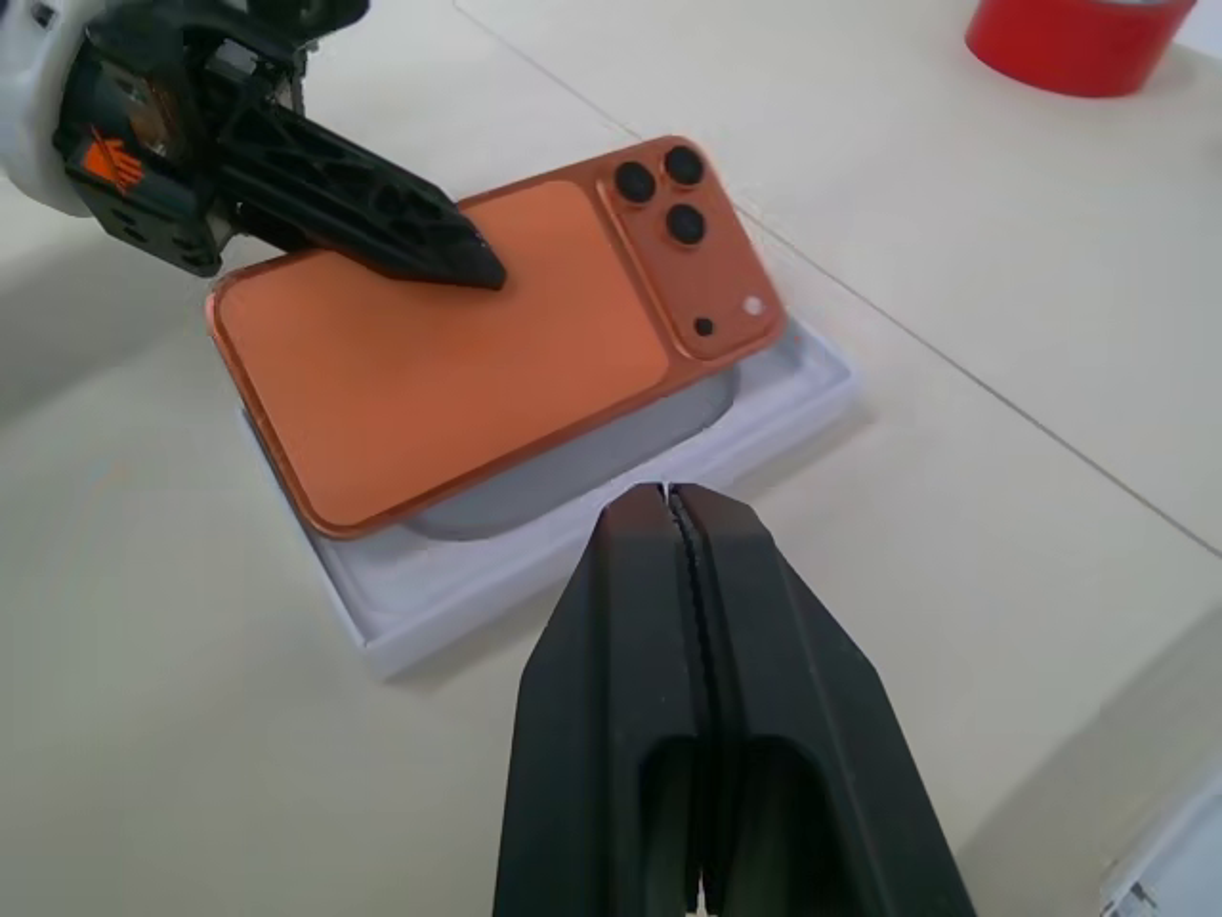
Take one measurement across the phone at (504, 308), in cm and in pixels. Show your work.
True size ≈ 15.4 cm
Edge pixels: (254, 425), (730, 204)
Size in the image = sqrt((730 - 254)^2 + (425 - 204)^2) = 525 px
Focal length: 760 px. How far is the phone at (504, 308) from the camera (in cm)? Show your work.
Depth = focal length * true size / size in the image = 760 * 15.4 / 525 = 22.3 cm
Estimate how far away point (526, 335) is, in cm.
20.3
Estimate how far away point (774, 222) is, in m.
0.311
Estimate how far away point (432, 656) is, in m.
0.188
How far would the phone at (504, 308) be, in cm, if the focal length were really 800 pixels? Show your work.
Depth = focal length * true size / size in the image = 800 * 15.4 / 525 = 23.5 cm
